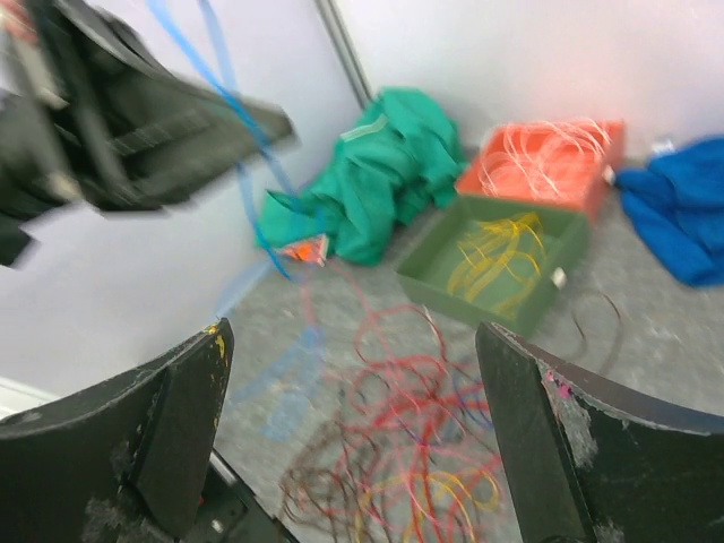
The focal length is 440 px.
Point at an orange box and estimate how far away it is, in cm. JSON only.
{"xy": [554, 164], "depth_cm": 70.1}
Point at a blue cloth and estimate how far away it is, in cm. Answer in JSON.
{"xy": [672, 200], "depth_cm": 55.7}
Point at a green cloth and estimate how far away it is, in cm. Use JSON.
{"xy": [398, 163], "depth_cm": 71.6}
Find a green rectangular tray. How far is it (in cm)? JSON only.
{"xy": [428, 265], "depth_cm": 67.7}
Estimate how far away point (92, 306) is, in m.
0.73
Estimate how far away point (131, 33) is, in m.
0.23
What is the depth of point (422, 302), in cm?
63.3
